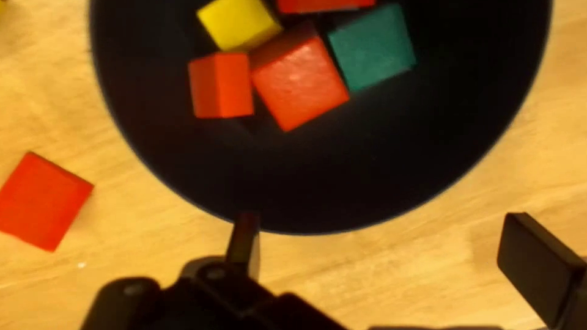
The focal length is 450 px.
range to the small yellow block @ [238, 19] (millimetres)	202
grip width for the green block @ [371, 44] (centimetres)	3.4
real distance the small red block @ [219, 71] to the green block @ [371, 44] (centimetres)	7.0
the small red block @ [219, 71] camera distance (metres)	0.195
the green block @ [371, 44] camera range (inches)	8.0
